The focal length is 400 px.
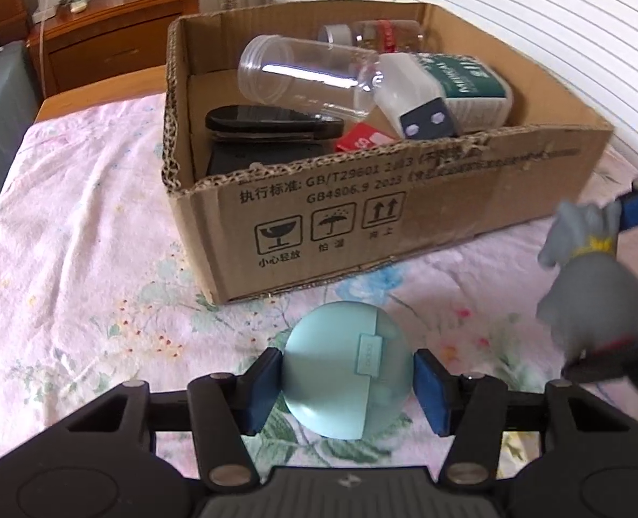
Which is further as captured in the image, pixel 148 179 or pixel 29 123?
pixel 29 123

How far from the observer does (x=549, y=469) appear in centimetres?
5.2

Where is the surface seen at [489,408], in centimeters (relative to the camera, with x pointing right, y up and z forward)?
(3.8, -3.4, 8.2)

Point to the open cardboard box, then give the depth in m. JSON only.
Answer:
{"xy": [407, 202], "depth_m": 0.178}

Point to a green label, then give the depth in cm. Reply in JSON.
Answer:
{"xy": [456, 83], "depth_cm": 23.4}

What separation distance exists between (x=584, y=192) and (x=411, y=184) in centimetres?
19.6

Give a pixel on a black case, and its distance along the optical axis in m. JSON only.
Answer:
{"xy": [272, 124], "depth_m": 0.229}

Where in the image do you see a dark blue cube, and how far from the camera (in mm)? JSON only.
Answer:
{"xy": [426, 118], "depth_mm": 199}

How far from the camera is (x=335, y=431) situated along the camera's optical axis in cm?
13.7

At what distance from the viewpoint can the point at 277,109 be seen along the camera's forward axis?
9.64 inches

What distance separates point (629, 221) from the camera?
15.0cm

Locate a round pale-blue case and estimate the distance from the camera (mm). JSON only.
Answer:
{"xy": [342, 374], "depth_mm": 139}

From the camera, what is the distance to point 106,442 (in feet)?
0.21

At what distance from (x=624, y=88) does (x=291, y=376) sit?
531mm

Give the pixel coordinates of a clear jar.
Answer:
[310, 78]

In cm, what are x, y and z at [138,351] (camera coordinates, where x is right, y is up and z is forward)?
(-8.8, -4.4, 17.7)

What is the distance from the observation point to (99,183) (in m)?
0.25

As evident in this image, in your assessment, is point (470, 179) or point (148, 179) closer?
point (470, 179)

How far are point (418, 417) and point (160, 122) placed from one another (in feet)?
0.93

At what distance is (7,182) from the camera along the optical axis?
0.25 meters

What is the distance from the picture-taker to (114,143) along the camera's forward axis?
0.28 meters

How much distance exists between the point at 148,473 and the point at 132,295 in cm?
15.7

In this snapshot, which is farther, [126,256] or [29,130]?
[29,130]
